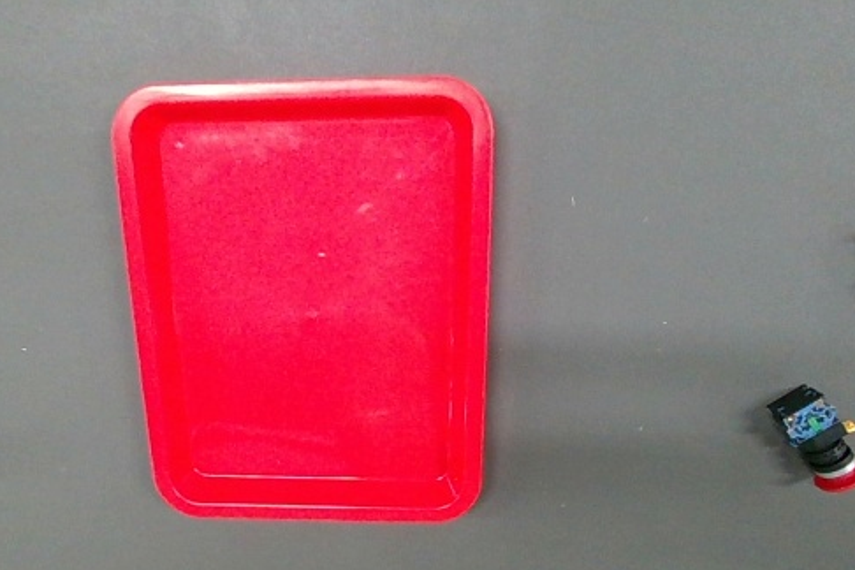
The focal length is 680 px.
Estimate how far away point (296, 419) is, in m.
0.560
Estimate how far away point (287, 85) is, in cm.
47.3
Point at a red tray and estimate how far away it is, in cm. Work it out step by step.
Position in the image: (310, 217)
Edges: (302, 81), (302, 518)
Size in pixels = 518 − 81 = 437 px
True size ≈ 33.1 cm
Depth = focal length × true size ÷ size in pixels = 680 × 33.1 ÷ 437 = 51.5 cm
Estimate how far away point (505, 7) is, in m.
0.457
